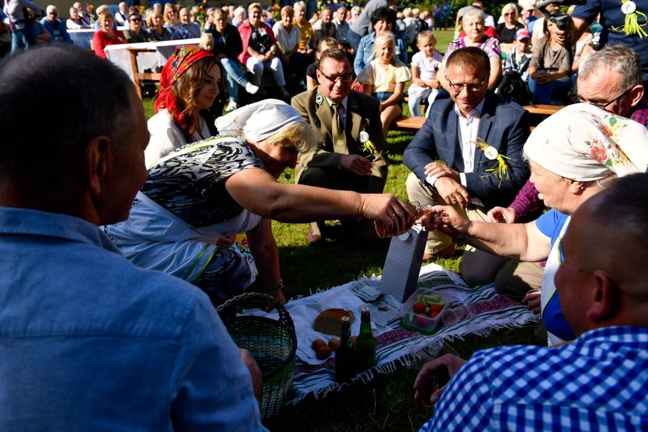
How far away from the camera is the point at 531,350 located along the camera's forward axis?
118 centimetres

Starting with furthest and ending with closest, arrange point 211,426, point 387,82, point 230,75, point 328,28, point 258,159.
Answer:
point 328,28, point 230,75, point 387,82, point 258,159, point 211,426

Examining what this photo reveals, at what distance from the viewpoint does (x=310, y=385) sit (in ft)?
10.5

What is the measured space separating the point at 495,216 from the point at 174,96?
2.73 metres

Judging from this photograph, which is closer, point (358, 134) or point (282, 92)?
point (358, 134)

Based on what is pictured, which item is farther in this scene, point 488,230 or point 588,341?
point 488,230

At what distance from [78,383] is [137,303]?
0.64 ft

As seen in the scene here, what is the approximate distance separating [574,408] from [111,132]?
1.14m

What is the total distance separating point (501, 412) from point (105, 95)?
1098mm

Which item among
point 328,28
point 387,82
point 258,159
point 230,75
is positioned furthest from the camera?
point 328,28

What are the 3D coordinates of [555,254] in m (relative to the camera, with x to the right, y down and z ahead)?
(1.21, 0.20, 2.67)

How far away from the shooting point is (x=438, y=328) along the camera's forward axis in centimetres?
384

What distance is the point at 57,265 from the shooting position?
1.03m

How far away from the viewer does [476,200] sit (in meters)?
4.67

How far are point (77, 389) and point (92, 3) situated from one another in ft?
93.9

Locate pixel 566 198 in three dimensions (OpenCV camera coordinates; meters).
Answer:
(1.30, -0.10, 2.74)

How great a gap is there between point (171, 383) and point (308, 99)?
457cm

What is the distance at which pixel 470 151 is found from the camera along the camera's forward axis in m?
4.73

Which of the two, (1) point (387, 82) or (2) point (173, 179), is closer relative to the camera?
(2) point (173, 179)

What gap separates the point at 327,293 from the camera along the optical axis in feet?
14.1

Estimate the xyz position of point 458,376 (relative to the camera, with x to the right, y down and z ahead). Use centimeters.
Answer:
(33, 39, 123)

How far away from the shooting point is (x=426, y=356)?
3465 mm

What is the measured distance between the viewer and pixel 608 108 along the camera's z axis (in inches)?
145
